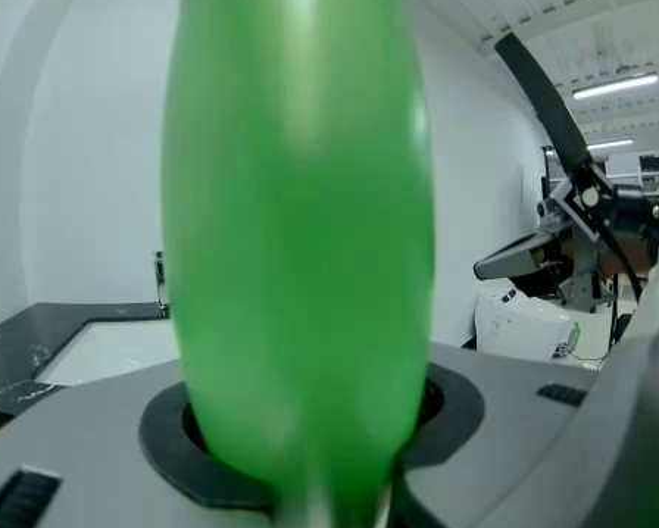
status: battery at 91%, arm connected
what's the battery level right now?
the battery is at 91%.
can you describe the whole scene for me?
a big, smooth, shiny green object fills the middle of the view, right up close to the camera, with grey and black robot parts below it. there's a dark counter with a white inset area on the left and some robotic-looking hardware on the right. behind it all are plain white walls and a white ceiling with strip lights.
depth from camera for the point at (299, 190)
[m] Just the number.
0.046
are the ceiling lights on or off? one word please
on
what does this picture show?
a close-up robot camera view of a smooth green object in front of grey and black hardware, in a white-walled room.
